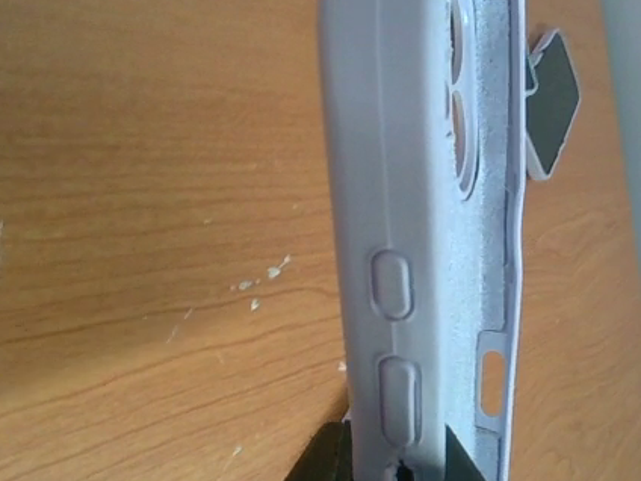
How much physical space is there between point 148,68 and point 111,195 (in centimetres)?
5.0

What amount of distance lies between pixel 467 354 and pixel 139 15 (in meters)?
0.168

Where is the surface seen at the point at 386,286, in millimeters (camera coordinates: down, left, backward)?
(5, -7, -59)

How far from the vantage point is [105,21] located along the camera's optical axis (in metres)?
0.206

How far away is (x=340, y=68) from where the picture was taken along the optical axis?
53 mm

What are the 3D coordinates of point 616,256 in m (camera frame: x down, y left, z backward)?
(0.017, -0.315, -0.604)

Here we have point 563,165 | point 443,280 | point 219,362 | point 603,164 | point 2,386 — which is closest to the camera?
point 443,280

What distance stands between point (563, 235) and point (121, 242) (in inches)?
15.78

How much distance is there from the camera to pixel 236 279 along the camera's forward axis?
0.235 meters

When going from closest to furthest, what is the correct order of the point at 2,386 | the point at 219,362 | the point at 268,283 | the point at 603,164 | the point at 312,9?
the point at 2,386 < the point at 219,362 < the point at 268,283 < the point at 312,9 < the point at 603,164

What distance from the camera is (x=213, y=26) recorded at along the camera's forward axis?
0.789ft

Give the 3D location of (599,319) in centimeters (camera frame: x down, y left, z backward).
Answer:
(7.6, -26.6, -54.2)

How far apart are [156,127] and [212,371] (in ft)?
0.297

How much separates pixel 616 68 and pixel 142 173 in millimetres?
684

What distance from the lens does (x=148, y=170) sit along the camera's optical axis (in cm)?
21.2

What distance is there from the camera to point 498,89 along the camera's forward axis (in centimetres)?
11.1

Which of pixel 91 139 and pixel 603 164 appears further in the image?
pixel 603 164

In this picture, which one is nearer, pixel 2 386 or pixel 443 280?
pixel 443 280

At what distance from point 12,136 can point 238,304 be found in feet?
0.316

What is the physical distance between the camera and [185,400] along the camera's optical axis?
0.213 meters

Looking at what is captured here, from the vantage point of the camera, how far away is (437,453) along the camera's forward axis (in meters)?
0.064

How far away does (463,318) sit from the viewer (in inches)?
4.78

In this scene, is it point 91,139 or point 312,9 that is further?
point 312,9
